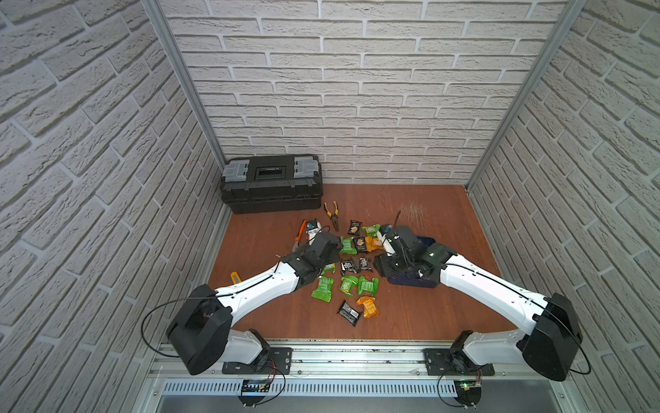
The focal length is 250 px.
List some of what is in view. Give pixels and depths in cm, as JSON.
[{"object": "orange cookie packet", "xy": [369, 304], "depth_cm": 85.5}, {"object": "black silver cookie packet", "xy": [345, 266], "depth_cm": 93.6}, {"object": "black plastic toolbox", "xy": [264, 183], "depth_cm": 99.4}, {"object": "yellow handled pliers", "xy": [337, 210], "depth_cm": 111.6}]
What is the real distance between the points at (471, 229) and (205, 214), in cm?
112.6
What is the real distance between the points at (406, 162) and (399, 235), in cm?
63.8
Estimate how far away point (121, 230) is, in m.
0.627
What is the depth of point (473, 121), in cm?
101.0
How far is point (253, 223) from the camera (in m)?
1.072
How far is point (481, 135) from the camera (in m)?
1.056
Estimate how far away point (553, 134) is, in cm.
78.4
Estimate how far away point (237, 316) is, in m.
0.455
